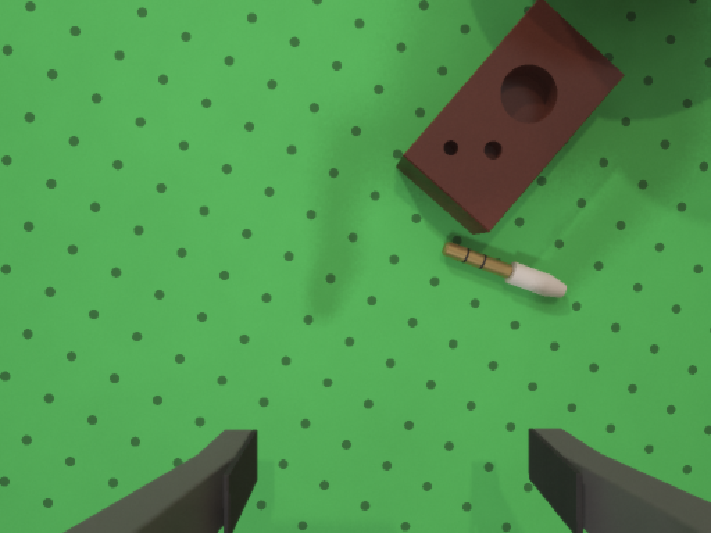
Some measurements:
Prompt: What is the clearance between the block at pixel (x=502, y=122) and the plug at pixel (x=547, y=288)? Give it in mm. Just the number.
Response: 6

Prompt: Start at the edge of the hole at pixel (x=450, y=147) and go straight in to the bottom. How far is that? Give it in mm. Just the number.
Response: 7

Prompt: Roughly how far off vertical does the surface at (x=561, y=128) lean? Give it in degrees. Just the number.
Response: 90

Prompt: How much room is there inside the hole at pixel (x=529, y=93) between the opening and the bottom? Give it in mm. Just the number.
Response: 10

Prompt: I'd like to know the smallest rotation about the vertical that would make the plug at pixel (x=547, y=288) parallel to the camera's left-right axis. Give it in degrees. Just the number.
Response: 20

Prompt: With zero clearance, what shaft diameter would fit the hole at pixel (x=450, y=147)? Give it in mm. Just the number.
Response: 6

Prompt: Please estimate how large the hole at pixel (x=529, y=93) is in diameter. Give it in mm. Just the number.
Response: 22

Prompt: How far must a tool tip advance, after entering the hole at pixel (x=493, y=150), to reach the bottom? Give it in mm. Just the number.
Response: 6

